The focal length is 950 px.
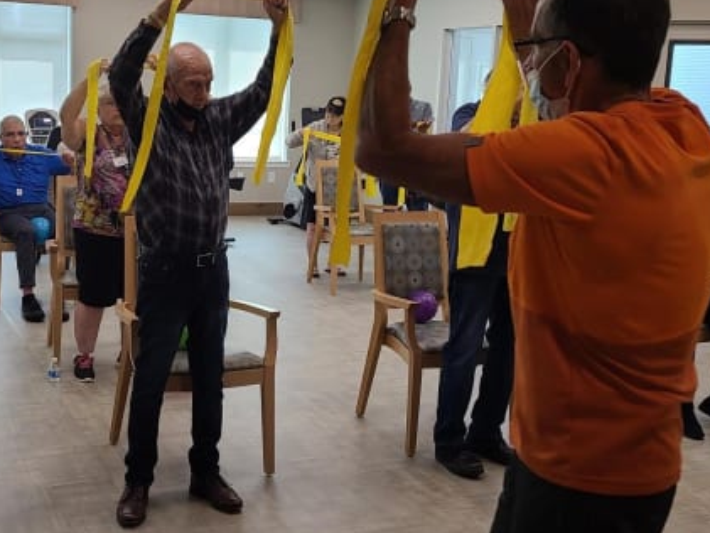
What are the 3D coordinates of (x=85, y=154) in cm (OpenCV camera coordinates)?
(-136, -57, 471)

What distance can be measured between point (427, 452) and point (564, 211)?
2937 millimetres

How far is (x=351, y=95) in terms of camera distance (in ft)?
4.64

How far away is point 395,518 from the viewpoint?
11.1 feet

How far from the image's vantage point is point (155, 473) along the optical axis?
3.60 metres

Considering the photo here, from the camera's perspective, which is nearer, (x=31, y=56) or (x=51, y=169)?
(x=51, y=169)

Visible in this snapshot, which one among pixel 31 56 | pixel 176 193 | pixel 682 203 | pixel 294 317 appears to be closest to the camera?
pixel 682 203

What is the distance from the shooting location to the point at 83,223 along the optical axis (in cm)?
466

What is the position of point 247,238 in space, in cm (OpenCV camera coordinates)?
(-116, -30, 1012)

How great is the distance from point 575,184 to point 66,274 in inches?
170

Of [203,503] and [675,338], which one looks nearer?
[675,338]

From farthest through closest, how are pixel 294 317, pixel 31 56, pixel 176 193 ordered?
pixel 31 56
pixel 294 317
pixel 176 193

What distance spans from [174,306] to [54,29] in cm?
922

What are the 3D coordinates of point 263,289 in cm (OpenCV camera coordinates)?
(-71, 18, 738)

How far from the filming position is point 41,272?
7.44 meters

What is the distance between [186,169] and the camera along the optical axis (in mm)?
3087

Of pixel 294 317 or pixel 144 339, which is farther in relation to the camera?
pixel 294 317

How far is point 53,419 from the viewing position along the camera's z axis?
4123mm

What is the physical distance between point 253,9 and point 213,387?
9.51 meters

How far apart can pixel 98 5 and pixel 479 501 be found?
933 centimetres

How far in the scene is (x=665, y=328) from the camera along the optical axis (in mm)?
1352

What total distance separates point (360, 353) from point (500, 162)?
4464mm

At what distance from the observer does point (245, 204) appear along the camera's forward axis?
12407 mm
